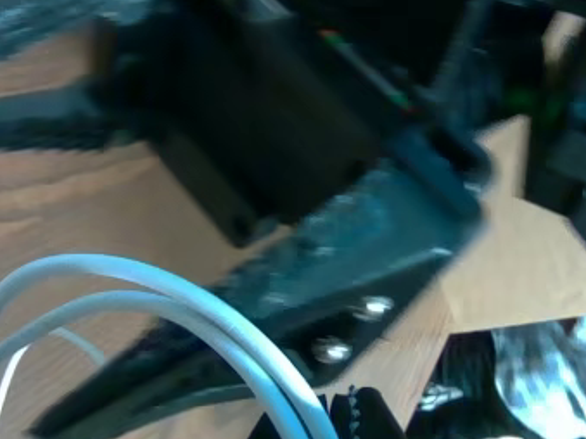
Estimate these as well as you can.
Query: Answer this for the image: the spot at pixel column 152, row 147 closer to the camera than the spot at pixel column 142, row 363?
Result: no
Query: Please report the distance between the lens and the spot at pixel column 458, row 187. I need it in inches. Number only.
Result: 4.4
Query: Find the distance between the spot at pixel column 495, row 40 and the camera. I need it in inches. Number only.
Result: 6.9
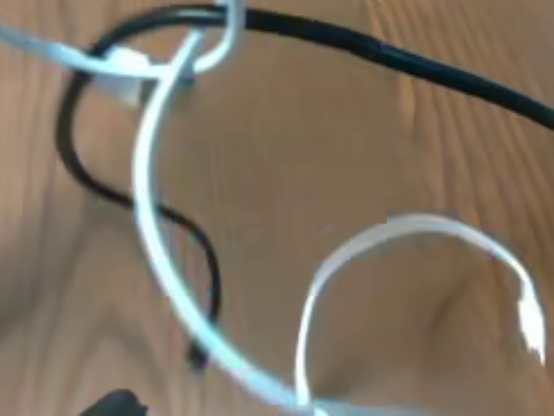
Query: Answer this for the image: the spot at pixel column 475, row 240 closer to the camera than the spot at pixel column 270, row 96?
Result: yes
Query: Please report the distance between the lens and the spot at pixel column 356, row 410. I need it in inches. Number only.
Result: 15.5
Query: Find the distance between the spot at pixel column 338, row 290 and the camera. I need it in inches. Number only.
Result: 17.2
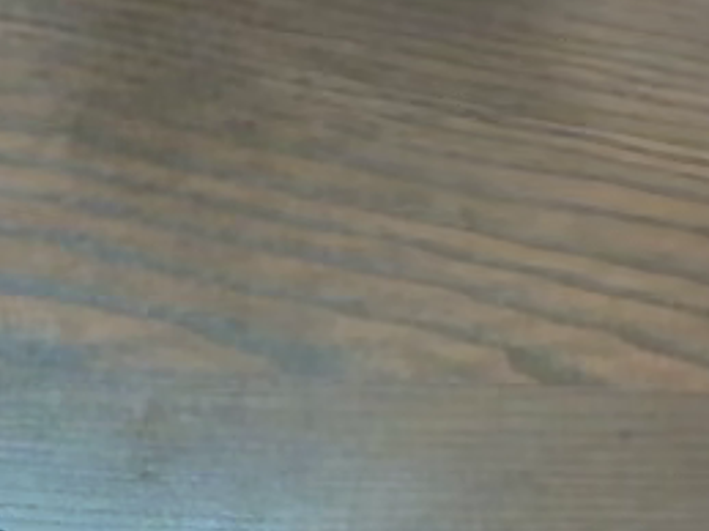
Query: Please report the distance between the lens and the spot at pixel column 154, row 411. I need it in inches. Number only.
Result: 11.1
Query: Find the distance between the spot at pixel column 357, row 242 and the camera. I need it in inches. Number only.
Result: 11.7
